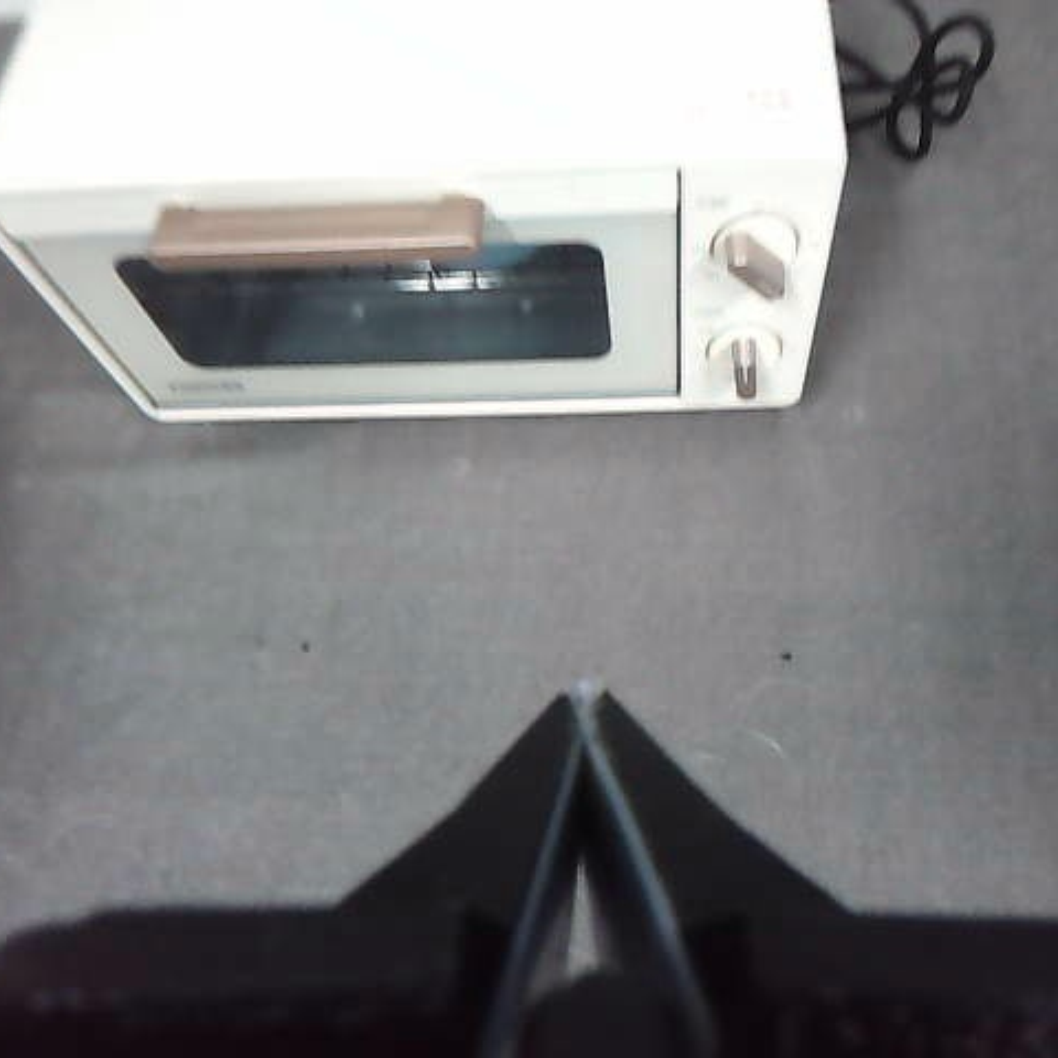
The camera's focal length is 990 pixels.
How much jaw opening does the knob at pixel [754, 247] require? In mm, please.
Around 33 millimetres across.
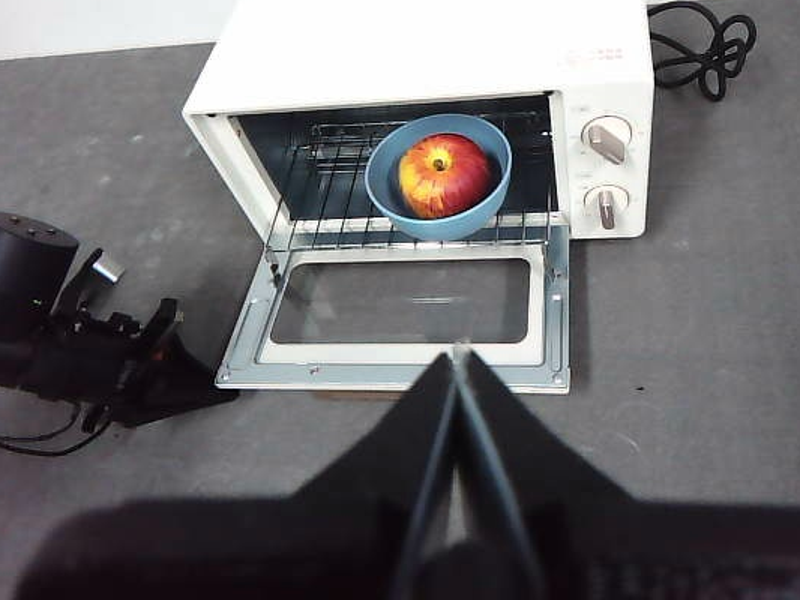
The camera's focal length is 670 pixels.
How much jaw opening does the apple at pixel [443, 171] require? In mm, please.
Around 74 millimetres across.
